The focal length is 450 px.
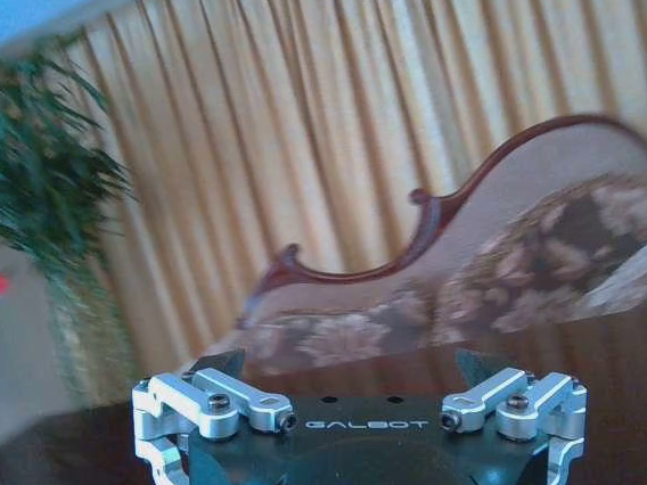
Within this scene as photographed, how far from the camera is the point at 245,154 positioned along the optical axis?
2417 millimetres

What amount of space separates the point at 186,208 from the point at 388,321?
4.923 ft

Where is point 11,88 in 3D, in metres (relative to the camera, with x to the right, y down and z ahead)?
(-1.379, -0.684, 1.997)

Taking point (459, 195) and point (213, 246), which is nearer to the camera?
point (459, 195)

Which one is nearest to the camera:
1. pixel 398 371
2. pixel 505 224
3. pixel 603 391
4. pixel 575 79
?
pixel 603 391

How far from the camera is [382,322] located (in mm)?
1544

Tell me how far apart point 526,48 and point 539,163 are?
80.7 cm

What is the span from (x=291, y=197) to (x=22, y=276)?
1.716 m

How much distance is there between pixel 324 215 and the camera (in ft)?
7.642

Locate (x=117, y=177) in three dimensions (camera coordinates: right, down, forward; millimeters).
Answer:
(-972, -309, 2123)

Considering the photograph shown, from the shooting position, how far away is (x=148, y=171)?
101.00 inches

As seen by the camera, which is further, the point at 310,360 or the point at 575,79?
the point at 575,79

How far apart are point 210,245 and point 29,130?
3.304 feet

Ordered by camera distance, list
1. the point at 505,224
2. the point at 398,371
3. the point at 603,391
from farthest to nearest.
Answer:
the point at 505,224 > the point at 398,371 > the point at 603,391

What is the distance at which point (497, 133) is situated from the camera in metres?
2.107

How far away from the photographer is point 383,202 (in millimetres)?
2273

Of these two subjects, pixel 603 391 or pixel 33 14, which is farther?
pixel 33 14

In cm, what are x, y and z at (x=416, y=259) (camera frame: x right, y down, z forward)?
(36.0, 6.5, 172.4)

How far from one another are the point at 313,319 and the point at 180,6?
1.850 meters

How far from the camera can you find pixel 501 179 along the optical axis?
1.595 meters

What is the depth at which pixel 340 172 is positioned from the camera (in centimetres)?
231.6

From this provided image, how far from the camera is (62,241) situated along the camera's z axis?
1965mm

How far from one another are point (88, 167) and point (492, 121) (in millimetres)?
1850
